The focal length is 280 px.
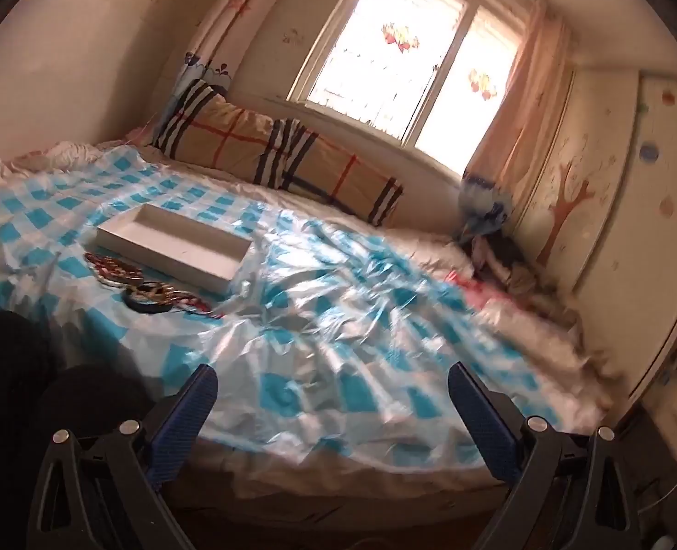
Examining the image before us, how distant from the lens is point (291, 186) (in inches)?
47.09

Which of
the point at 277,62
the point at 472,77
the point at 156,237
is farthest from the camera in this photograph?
the point at 472,77

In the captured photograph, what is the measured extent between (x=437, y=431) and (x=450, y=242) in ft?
3.817

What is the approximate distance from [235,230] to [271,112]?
869 mm

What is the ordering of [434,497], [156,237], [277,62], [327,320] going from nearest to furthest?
[434,497]
[327,320]
[156,237]
[277,62]

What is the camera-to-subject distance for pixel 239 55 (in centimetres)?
103.0

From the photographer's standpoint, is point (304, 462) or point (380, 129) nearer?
point (304, 462)

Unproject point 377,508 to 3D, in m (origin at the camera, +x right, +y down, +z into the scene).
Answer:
(0.045, 0.259, 0.235)

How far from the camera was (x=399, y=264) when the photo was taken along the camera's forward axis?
0.754m

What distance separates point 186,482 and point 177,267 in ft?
1.066

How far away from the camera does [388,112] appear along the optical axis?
142.9cm

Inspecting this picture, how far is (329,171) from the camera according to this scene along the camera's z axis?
3.938 feet

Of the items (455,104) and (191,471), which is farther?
(455,104)

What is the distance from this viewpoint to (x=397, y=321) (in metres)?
0.508

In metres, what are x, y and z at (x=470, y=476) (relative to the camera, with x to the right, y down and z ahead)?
(0.162, 0.240, 0.249)

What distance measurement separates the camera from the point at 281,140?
1.134m

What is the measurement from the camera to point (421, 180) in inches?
53.66

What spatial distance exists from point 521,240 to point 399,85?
1099 millimetres

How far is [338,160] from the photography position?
3.930 ft

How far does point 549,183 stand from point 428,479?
152.1 centimetres

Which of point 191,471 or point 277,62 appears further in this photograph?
point 277,62

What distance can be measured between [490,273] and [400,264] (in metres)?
0.598

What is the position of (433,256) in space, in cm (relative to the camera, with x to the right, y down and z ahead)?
(36.2, -7.1, 103.7)
